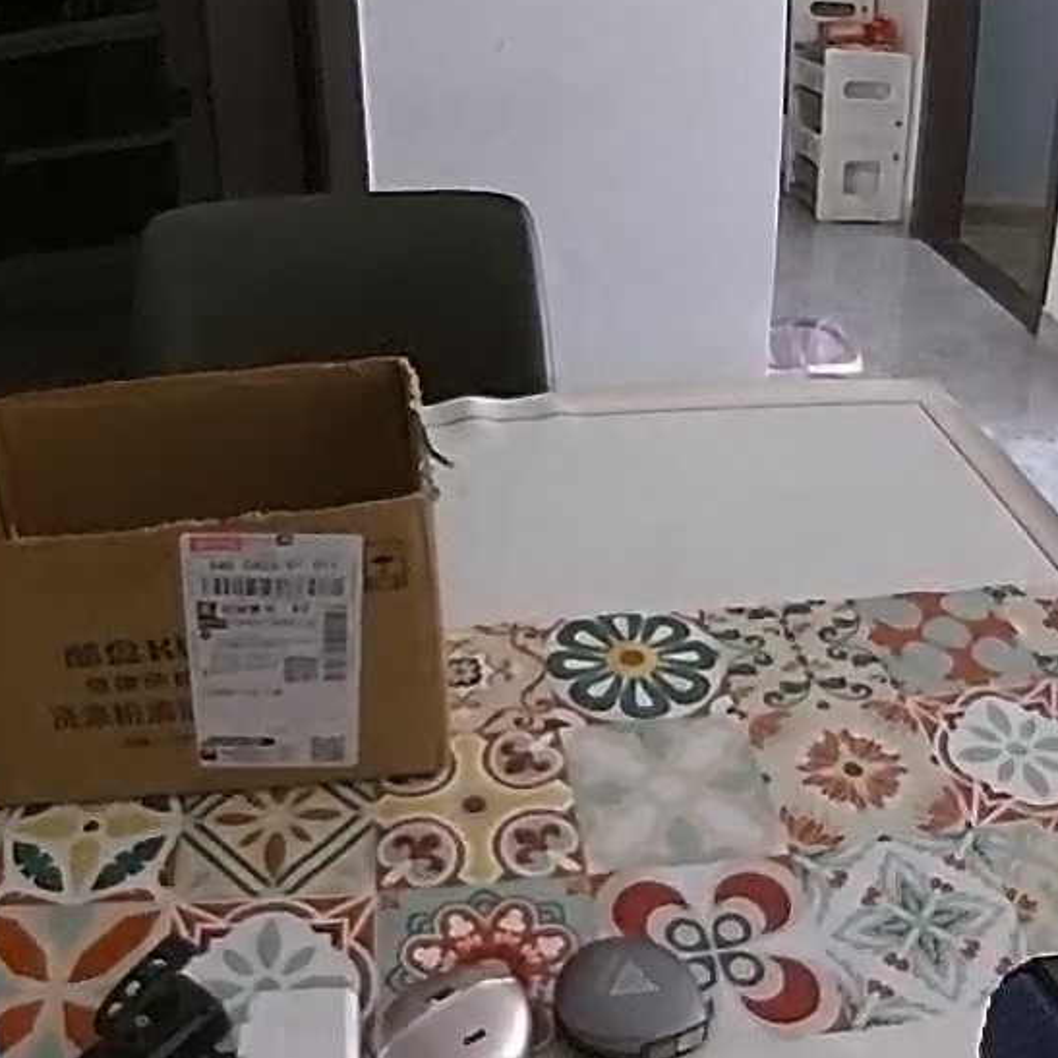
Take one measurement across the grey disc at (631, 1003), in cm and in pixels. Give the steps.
True size ≈ 6.1 cm
Endpoints: (552, 1003), (712, 1003)
Size in pixels = 712 − 552 = 160 px
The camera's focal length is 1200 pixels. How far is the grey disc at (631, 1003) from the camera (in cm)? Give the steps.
Depth = focal length × true size ÷ size in pixels = 1200 × 6.1 ÷ 160 = 45.8 cm
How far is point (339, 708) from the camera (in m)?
0.54
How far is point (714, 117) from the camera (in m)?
1.60
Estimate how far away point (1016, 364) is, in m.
2.82
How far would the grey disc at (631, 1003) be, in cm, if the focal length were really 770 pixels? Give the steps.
Depth = focal length × true size ÷ size in pixels = 770 × 6.1 ÷ 160 = 29.4 cm
